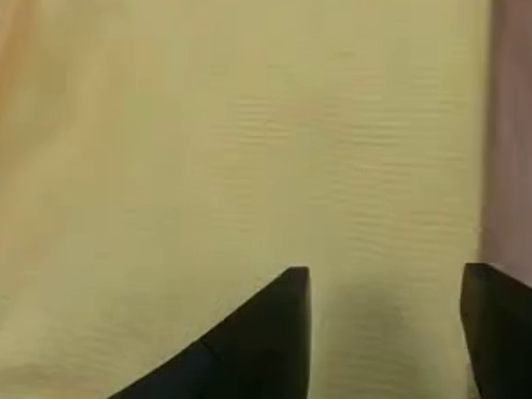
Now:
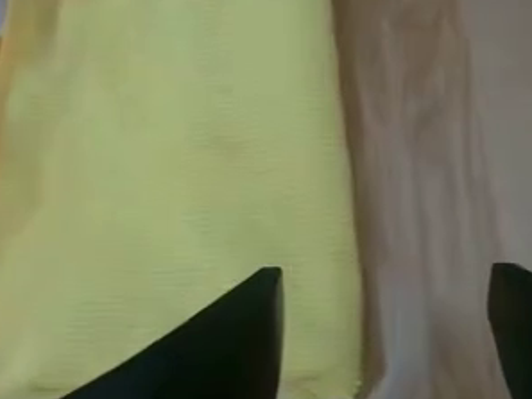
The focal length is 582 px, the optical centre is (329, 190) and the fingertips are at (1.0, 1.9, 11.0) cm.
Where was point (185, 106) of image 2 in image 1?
[282, 58]
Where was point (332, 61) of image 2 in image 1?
[482, 52]
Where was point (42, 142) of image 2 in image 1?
[78, 52]
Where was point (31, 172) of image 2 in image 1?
[56, 90]
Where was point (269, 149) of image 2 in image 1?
[383, 142]
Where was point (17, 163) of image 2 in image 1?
[41, 72]
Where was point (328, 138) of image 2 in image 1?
[463, 147]
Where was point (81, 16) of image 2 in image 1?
out of view
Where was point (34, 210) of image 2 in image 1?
[54, 139]
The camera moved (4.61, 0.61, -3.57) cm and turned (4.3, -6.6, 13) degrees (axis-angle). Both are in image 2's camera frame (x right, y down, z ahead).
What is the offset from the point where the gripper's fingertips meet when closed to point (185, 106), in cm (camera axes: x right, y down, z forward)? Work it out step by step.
In image 1: (282, 58)
Lens distortion: small
Without the rotation = (282, 58) rotated by (-4.3, 6.6, -13) degrees = (326, 110)
Disparity in x = 326 − 185 = 141 px
Pixels from centre = 326 − 329 = -3 px
Depth = (focal length × move right − pixels from centre × move ahead) ÷ disparity = (582 × 4.61 − (-3) × (-3.57)) ÷ 141 = (2683.02 − 10.71) ÷ 141 = 2672.31 ÷ 141 = 19.0 cm
Right of the camera = (x − centre x) × depth ÷ focal length = (185 − 329) × 19.0 ÷ 582 = -4.7 cm
Down from the camera = (y − centre y) × depth ÷ focal length = (106 − 190) × 19.0 ÷ 582 = -2.7 cm
From the fingertips = (right, down, depth) − fingertips = (-4.7, -2.7, 19.0) − (1.0, 1.9, 11.0) = (-5.7, -4.6, 8.0) cm
Between the fingers? no
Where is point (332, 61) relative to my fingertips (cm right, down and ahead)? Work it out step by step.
In image 1: (482, 52)
Lens distortion: small
Without the rotation = (482, 52) rotated by (-4.3, 6.6, -13) degrees = (521, 54)
Disparity in x = 521 − 332 = 189 px
Pixels from centre = 521 − 329 = 192 px
Depth = (focal length × move right − pixels from centre × move ahead) ÷ disparity = (582 × 4.61 − 192 × (-3.57)) ÷ 189 = (2683.02 − (-685.44)) ÷ 189 = 3368.46 ÷ 189 = 17.8 cm
Right of the camera = (x − centre x) × depth ÷ focal length = (332 − 329) × 17.8 ÷ 582 = 0.1 cm
Down from the camera = (y − centre y) × depth ÷ focal length = (61 − 190) × 17.8 ÷ 582 = -3.9 cm
From the fingertips = (right, down, depth) − fingertips = (0.1, -3.9, 17.8) − (1.0, 1.9, 11.0) = (-0.9, -5.8, 6.8) cm
Between the fingers? no
